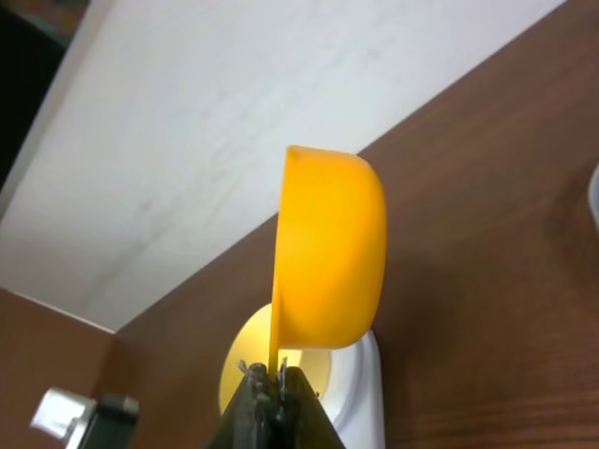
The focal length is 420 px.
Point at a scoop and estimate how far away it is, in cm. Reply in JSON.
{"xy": [329, 269], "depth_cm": 10.4}
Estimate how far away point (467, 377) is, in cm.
31.2
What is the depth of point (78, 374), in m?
1.02
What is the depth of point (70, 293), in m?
1.00
